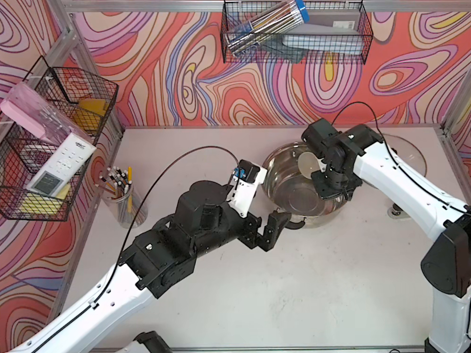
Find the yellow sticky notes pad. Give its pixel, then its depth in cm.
(33, 204), 73.6 cm
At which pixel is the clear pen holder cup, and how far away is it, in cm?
(117, 189), 87.4 cm
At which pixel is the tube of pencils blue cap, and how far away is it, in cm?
(241, 40), 82.2 cm
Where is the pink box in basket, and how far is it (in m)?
(33, 109), 0.720 m
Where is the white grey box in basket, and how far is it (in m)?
(325, 30), 0.897 m
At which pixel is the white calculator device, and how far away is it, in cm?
(70, 157), 69.4 cm
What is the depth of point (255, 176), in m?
0.586
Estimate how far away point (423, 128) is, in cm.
125.7
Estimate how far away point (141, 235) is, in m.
0.512
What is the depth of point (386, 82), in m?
1.133
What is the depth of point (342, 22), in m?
0.901
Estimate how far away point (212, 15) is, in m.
0.960
